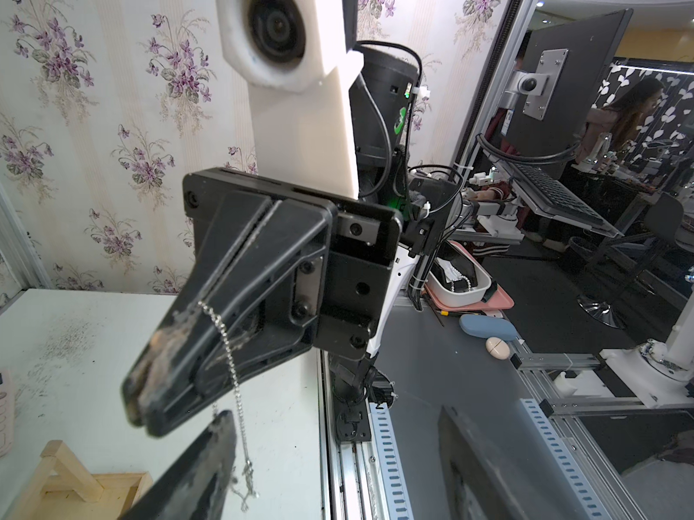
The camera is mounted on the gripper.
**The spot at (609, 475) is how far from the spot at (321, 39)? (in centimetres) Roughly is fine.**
Roughly 88 cm in a straight line.

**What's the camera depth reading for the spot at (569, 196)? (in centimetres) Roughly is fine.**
It's 69 cm away.

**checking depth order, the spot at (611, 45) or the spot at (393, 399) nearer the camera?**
Should be the spot at (611, 45).

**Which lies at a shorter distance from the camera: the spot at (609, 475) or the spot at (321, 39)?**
the spot at (321, 39)

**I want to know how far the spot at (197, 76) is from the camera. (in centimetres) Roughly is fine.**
Its depth is about 56 cm.

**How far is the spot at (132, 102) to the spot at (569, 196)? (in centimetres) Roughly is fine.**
roughly 97 cm

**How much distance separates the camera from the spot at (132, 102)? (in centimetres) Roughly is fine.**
Estimated at 57 cm.

